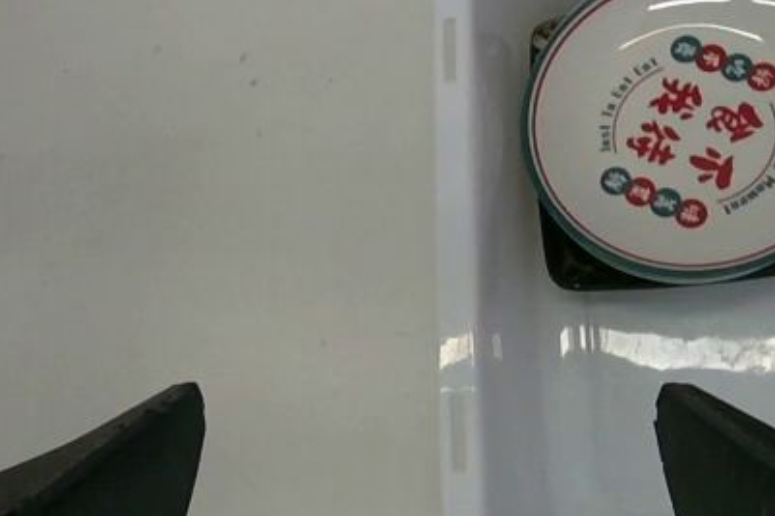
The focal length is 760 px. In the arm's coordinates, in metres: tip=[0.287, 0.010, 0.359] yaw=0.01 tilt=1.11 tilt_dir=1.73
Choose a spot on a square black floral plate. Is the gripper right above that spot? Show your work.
Square black floral plate: at (571, 269)
Spot straight below the gripper: (592, 451)
Offset right in the image: about -0.003 m
Offset up in the image: about 0.112 m
Image right, in the arm's axes = (cos(yaw), sin(yaw)) = (cos(0.01), sin(0.01)) = (1.000, 0.010)
Image up, in the arm's axes = (-sin(yaw), cos(yaw)) = (-0.010, 1.000)
Move = offset right * image right + offset up * image up = -0.003 * (1.000, 0.010) + 0.112 * (-0.010, 1.000) = (-0.004, 0.112) m
New position = tip + move = (0.287, 0.010) + (-0.004, 0.112) = (0.283, 0.122) m
Length of the move = sqrt((-0.004)^2 + 0.112^2) = 0.112 m
Lined up (within 0.02 m)? 0.112 >= 0.02, so no
